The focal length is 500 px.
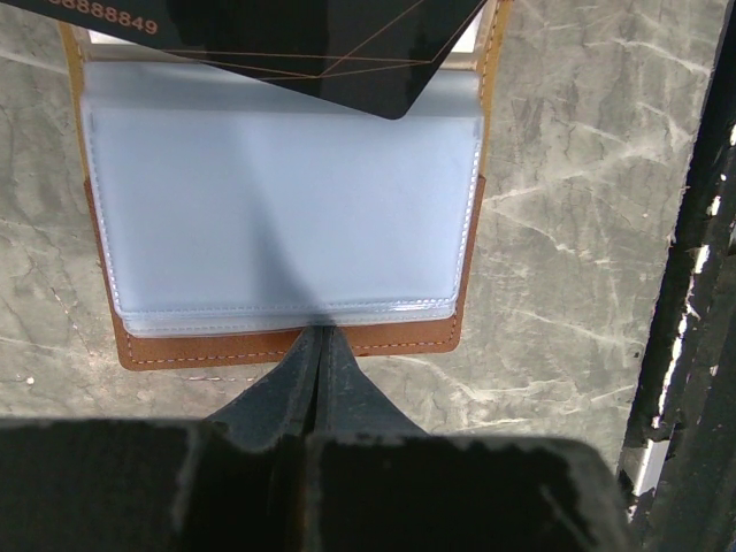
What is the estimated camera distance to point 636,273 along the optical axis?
169 mm

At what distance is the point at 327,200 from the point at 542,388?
110mm

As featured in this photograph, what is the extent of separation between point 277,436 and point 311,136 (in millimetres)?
74

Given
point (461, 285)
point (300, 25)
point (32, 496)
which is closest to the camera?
point (32, 496)

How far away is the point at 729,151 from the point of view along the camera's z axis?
0.514 ft

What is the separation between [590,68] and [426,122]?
5.3 cm

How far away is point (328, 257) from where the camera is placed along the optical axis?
13.1 cm

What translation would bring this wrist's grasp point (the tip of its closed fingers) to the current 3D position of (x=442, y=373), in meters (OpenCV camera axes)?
(0.038, 0.015, 0.021)

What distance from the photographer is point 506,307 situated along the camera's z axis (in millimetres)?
164

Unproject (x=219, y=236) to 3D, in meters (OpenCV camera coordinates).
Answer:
(-0.037, -0.010, 0.123)

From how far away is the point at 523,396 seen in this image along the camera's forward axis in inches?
7.13

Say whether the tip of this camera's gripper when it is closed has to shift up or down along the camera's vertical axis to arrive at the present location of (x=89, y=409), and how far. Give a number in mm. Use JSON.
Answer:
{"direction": "down", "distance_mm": 23}

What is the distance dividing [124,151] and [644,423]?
206 millimetres

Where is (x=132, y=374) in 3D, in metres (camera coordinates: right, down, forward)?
(-0.072, 0.030, 0.147)

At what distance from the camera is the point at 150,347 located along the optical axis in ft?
0.46

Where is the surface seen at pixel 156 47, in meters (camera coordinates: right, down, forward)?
(-0.043, -0.047, 0.100)

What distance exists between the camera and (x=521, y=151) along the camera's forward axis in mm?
144

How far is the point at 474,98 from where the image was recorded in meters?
0.13

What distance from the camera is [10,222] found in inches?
4.88

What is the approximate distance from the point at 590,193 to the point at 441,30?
0.247 ft

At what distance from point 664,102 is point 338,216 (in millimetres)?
102

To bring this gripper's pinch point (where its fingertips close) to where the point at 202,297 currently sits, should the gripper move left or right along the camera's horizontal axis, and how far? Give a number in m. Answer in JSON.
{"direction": "left", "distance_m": 0.031}

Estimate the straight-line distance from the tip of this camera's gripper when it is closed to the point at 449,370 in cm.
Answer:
4.8

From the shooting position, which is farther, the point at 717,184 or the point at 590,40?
the point at 717,184

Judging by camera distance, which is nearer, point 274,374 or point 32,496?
point 32,496

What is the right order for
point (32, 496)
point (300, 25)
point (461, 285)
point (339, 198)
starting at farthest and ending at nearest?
point (461, 285)
point (339, 198)
point (300, 25)
point (32, 496)

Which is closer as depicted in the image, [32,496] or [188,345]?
[32,496]
